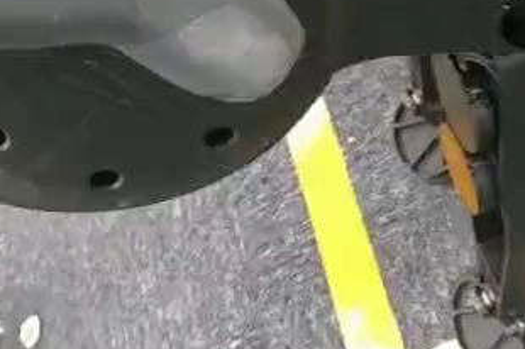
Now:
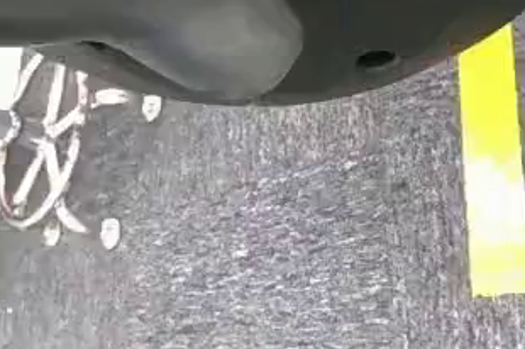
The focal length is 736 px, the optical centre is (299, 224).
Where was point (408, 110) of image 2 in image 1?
[279, 281]
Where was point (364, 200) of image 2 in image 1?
out of view
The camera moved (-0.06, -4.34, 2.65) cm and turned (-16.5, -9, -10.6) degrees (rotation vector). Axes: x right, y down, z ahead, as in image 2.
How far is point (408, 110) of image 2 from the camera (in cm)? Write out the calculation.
In image 1: (279, 281)
Lens distortion: small
Without the rotation = (279, 281) rotated by (16.5, 9, 10.6) degrees = (406, 73)
Parallax in y = 73 - 110 = -37 px
Pixels from centre = 73 - 224 = -151 px
Depth = (focal length * move down - pixels from centre * move ahead) / parallax = (736 * (-4.34) - (-151) * 2.65) / (-37) = (-3194.24 - (-400.15)) / (-37) = -2794.09 / (-37) = 75.5 cm
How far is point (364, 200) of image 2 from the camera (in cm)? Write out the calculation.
In image 1: out of view, so can't triangulate
Estimated depth: about 78.7 cm
